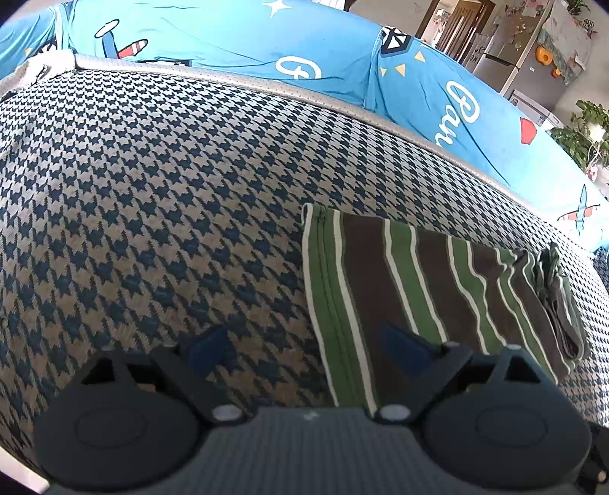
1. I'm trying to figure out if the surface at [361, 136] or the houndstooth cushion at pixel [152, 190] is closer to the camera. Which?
the houndstooth cushion at pixel [152, 190]
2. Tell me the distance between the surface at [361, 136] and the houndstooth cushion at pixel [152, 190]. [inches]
11.5 inches
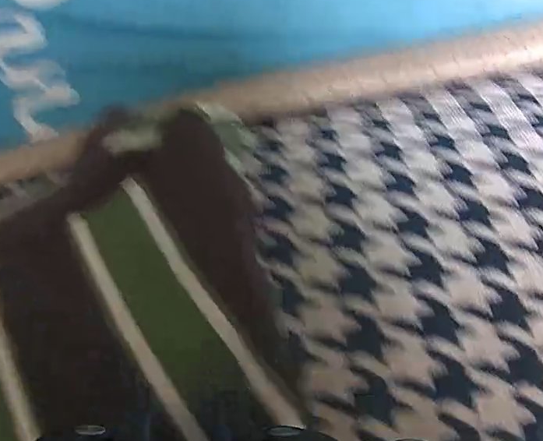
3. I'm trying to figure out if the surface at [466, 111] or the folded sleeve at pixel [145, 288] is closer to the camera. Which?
the folded sleeve at pixel [145, 288]
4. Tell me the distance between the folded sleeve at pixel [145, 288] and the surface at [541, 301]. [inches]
5.5 inches
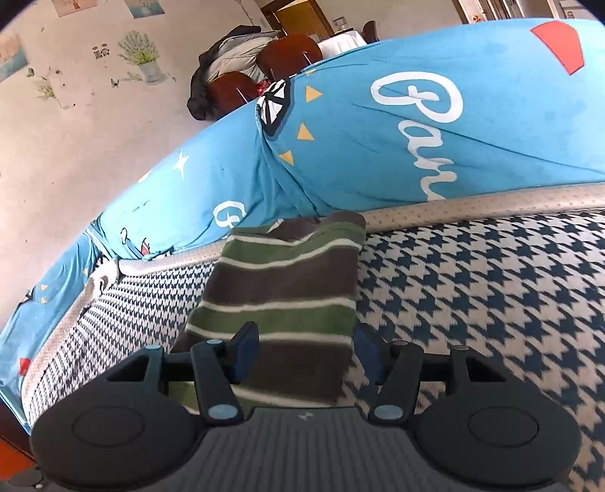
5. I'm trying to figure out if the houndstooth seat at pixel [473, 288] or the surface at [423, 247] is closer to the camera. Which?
the houndstooth seat at pixel [473, 288]
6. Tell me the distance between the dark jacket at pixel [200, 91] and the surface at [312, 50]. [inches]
27.0 inches
